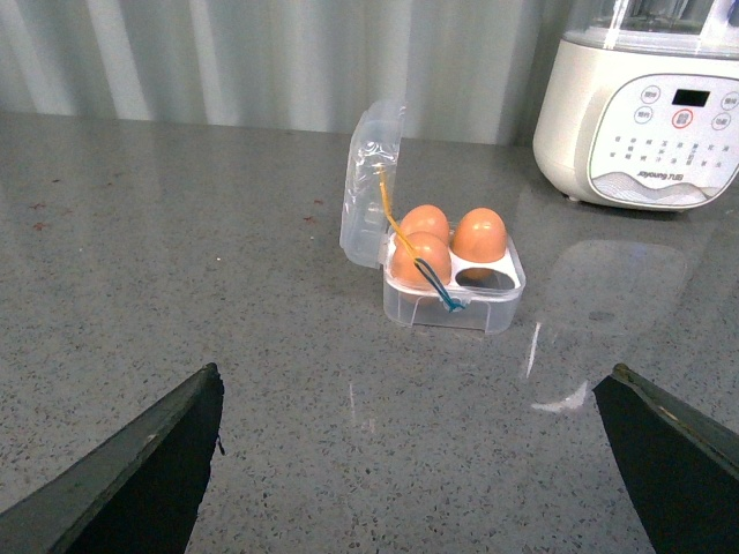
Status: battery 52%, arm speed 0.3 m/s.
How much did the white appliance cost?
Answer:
The photo can't tell me what the white appliance cost.
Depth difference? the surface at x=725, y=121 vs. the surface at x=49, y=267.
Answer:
6.6 centimetres
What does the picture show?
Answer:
A speckled grey surface holds an open clear plastic box with three orange-brown egg-like objects and a yellow and blue strand on it, with a white appliance with a button panel behind and two dark gripper fingers in front.
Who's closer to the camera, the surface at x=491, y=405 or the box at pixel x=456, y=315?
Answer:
the surface at x=491, y=405
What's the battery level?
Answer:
The battery is at 52%.
